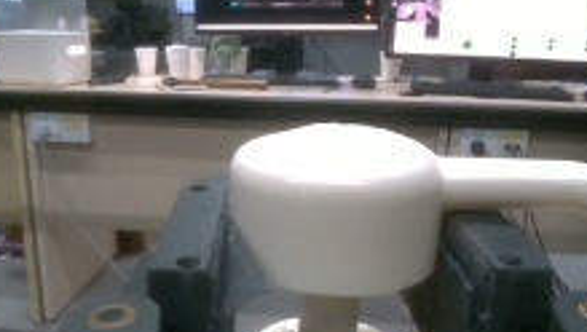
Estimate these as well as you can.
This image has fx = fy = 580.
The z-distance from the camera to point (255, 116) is 111 cm.
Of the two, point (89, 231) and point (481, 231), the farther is point (89, 231).
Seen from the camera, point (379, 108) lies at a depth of 111 cm.
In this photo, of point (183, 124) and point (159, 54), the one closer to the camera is point (183, 124).
